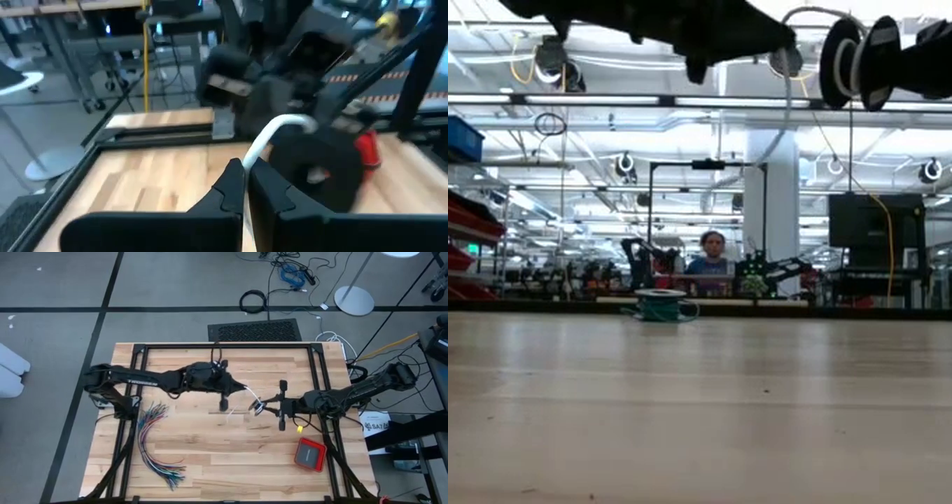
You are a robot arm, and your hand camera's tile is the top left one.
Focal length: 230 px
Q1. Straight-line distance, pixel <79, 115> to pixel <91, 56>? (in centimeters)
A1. ~61.1 centimeters

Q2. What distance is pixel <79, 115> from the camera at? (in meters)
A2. ~2.317 meters

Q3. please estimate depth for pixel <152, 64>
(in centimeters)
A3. ~207.2 centimeters

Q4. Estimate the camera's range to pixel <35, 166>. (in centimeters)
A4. ~165.1 centimeters

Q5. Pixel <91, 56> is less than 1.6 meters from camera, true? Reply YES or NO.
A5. NO

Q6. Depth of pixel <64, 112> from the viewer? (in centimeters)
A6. ~238.7 centimeters

